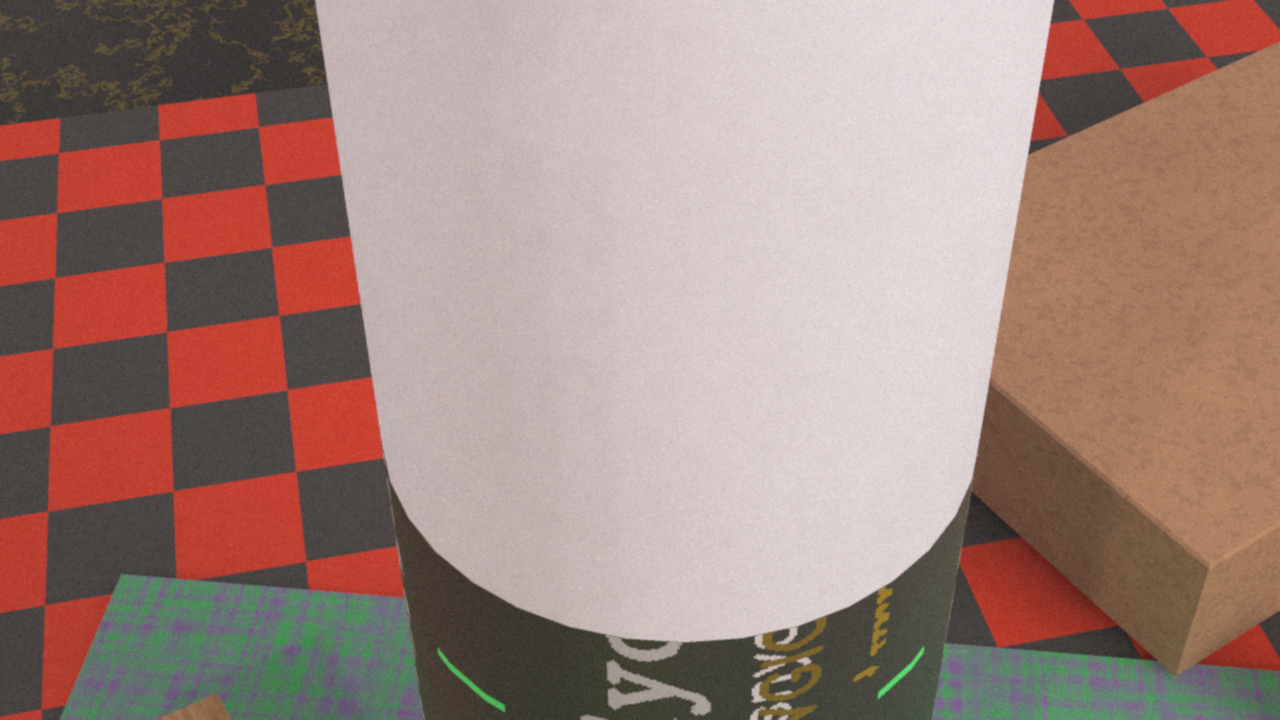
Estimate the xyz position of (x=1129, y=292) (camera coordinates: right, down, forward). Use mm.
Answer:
(125, -17, 461)

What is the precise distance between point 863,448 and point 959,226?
31 millimetres

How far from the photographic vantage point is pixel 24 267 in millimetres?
539

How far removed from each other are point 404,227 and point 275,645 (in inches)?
9.70

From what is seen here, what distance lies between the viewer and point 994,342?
237 mm

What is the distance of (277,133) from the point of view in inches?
23.16

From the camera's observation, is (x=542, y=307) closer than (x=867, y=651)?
Yes

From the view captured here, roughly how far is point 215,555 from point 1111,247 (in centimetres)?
24.6

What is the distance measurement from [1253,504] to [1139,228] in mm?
100

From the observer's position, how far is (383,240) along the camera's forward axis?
213mm

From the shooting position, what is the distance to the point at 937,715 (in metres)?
0.414

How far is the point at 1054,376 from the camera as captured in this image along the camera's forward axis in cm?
43.9

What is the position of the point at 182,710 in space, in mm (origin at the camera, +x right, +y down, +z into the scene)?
(-97, 74, 383)

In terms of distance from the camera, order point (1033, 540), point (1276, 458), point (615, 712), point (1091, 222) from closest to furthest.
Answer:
point (615, 712) → point (1276, 458) → point (1033, 540) → point (1091, 222)

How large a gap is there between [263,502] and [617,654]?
0.249 meters

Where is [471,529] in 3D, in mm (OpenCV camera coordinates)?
(-22, 22, 235)

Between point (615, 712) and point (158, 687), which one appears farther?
point (158, 687)

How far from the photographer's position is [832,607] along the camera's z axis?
23.8 cm

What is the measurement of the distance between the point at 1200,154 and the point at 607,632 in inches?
12.88

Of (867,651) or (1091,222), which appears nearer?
(867,651)

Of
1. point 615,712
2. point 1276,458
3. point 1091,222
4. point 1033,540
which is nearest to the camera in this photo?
point 615,712

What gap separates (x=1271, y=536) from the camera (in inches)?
15.91

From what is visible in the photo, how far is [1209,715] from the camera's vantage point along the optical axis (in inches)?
16.27
